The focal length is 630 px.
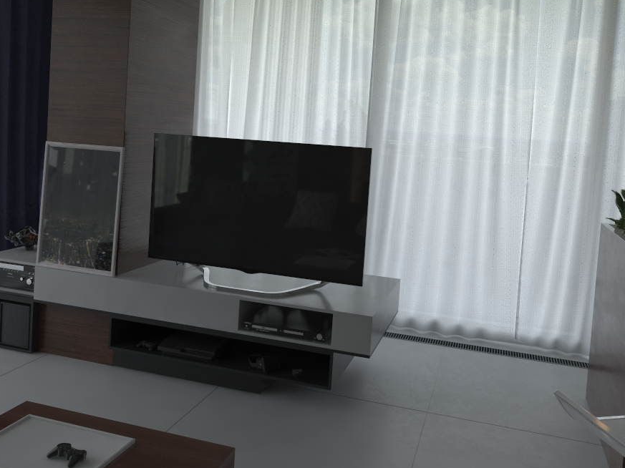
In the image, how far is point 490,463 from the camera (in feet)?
9.23

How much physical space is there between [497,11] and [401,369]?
2408 mm

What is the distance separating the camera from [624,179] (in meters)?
4.08

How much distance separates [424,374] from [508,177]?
4.74ft

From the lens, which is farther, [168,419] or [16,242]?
[16,242]

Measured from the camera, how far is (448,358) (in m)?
4.05

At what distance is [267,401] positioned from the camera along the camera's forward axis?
3.26 m

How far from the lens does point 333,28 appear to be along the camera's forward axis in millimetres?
4444

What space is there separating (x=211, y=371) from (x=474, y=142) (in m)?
2.30

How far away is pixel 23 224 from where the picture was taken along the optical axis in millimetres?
5013

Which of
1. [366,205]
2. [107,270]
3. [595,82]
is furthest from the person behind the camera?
[595,82]

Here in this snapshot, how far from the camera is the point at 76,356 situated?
11.9ft

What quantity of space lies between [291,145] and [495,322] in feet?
6.73

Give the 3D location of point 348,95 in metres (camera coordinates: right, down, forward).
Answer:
(0.26, -1.00, 4.52)

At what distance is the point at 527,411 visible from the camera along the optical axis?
3367 mm

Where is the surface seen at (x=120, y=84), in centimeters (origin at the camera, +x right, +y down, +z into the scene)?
(-103, -80, 332)

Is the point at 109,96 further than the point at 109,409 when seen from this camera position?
Yes

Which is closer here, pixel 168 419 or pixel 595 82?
pixel 168 419

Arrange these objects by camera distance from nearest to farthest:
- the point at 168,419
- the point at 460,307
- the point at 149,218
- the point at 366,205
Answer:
the point at 168,419
the point at 366,205
the point at 149,218
the point at 460,307

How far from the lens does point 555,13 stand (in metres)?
4.00

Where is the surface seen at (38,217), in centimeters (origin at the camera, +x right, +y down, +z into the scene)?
(-226, -13, 521)

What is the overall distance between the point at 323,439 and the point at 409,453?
380mm

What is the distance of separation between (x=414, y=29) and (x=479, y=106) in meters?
0.70
